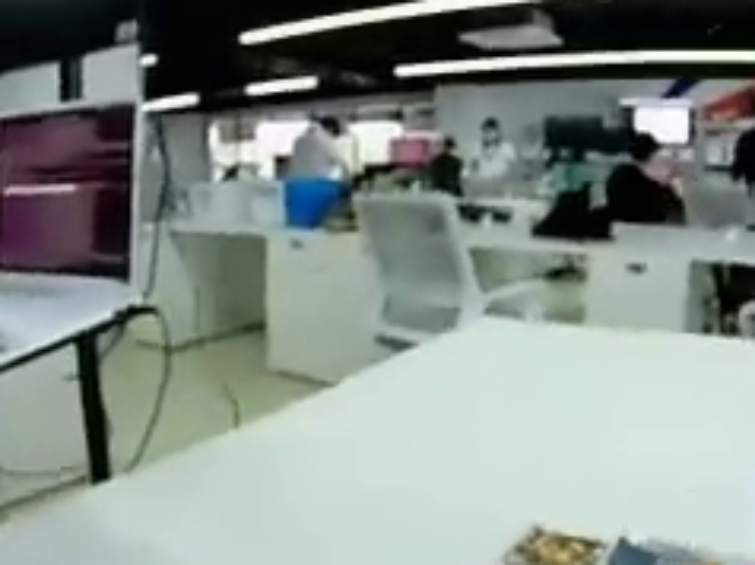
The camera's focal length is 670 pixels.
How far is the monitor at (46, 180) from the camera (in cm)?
86.0
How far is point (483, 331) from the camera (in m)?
1.136
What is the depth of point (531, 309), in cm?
213.4
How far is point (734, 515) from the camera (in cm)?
43.3
